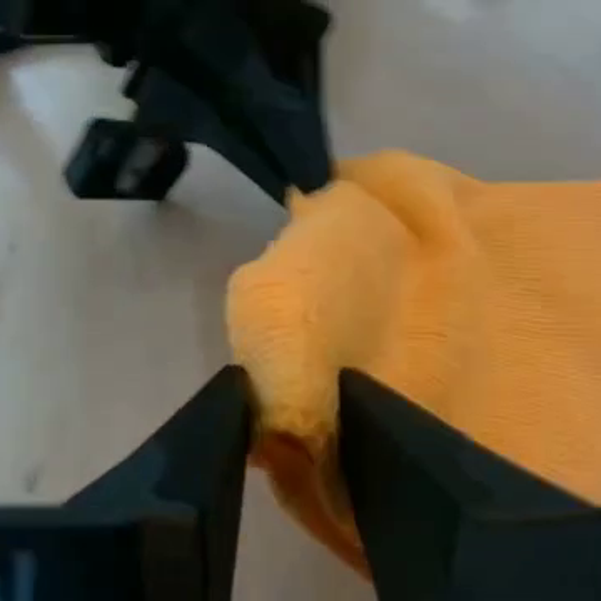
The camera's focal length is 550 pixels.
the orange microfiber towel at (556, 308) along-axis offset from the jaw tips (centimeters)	6
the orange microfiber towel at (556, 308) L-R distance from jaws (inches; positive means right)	+3
